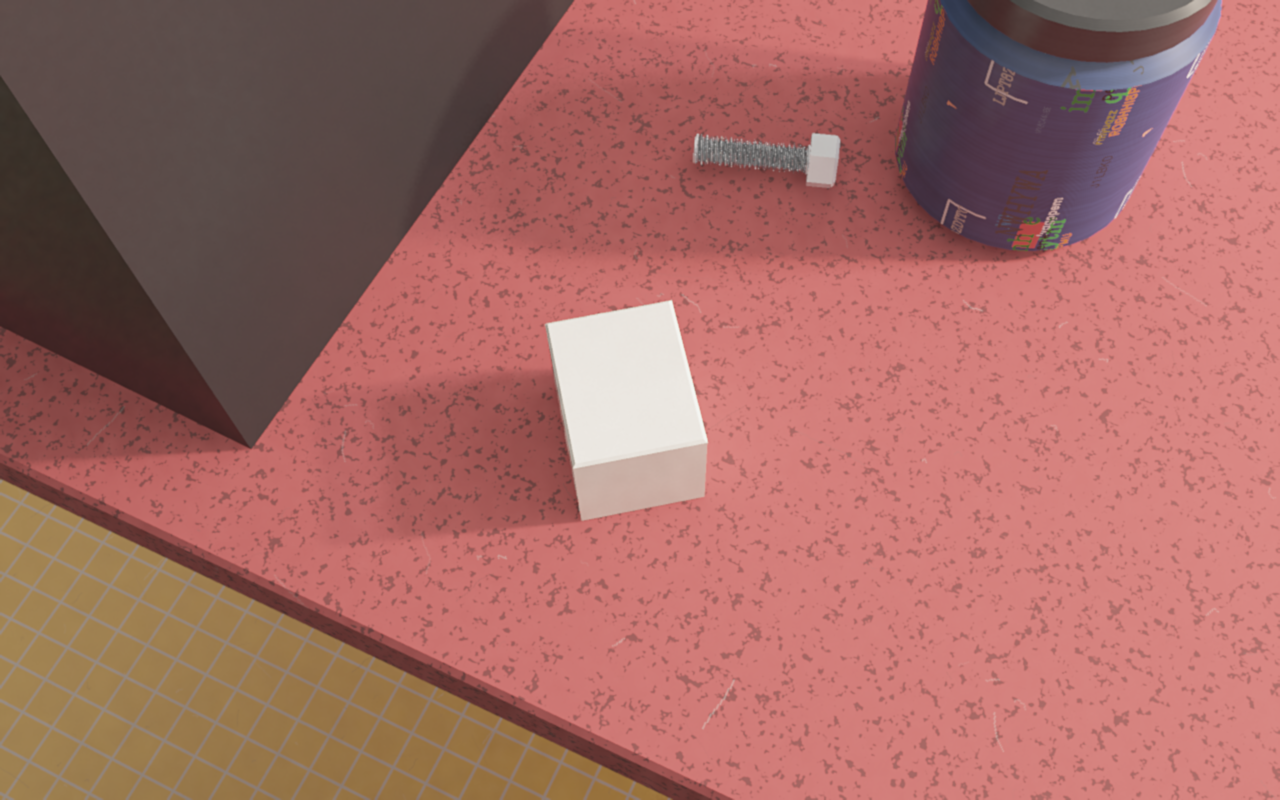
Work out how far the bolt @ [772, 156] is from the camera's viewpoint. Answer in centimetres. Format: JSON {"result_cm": 41.3}
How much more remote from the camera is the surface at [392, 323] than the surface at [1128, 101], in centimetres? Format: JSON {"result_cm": 5.9}
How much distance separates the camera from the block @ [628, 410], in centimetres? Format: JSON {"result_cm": 34.0}
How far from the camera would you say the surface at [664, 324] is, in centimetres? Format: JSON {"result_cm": 35.3}
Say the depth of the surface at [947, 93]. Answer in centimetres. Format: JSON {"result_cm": 36.3}
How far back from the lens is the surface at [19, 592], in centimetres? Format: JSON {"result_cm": 113.6}
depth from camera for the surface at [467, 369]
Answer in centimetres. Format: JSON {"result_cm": 39.0}
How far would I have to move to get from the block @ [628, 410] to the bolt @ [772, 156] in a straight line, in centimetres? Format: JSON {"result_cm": 11.9}
